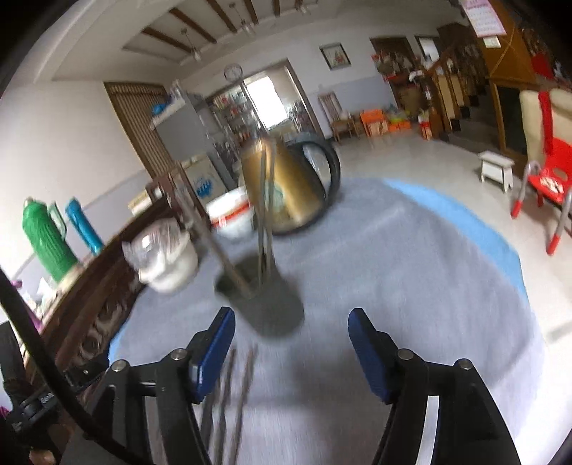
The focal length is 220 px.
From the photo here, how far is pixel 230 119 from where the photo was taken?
378.0 cm

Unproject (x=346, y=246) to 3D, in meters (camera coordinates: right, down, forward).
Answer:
(0.097, -0.010, 0.370)

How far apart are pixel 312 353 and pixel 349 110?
4644 millimetres

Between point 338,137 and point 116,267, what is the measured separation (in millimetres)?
4206

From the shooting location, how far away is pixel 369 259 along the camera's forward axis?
1.053ft

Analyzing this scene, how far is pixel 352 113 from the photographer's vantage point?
3.63 m

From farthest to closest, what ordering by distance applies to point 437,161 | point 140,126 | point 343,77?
point 343,77 > point 140,126 > point 437,161

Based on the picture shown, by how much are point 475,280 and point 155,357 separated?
1.759 feet

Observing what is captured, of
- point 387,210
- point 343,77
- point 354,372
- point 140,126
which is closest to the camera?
point 354,372

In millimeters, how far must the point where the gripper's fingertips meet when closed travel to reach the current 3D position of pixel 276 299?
112

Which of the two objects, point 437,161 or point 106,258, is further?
point 437,161

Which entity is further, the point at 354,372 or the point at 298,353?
the point at 298,353

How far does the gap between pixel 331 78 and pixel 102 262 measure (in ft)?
15.31

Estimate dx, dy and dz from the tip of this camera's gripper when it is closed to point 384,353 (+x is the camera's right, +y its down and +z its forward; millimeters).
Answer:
(36, 3, -55)

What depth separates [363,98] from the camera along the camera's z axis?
11.321 ft

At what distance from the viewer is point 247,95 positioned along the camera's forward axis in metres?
3.48

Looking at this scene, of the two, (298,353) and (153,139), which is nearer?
(298,353)

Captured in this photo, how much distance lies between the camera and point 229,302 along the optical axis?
0.23m

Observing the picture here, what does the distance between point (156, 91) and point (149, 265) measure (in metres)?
3.77

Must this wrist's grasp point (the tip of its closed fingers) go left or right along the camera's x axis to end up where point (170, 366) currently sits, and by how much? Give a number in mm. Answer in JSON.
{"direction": "left", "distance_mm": 45}

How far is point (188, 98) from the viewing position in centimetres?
207.1

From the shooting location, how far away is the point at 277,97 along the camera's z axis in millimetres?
3675

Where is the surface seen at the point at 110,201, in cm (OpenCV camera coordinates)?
(-161.6, -45.5, 145.3)

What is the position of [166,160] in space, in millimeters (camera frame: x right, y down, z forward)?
(-1635, -1212, 2395)

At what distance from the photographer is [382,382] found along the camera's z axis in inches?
2.51

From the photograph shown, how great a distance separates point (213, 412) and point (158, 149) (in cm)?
306.7

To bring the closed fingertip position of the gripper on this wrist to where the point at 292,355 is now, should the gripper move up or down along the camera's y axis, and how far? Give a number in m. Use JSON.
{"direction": "down", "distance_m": 0.089}
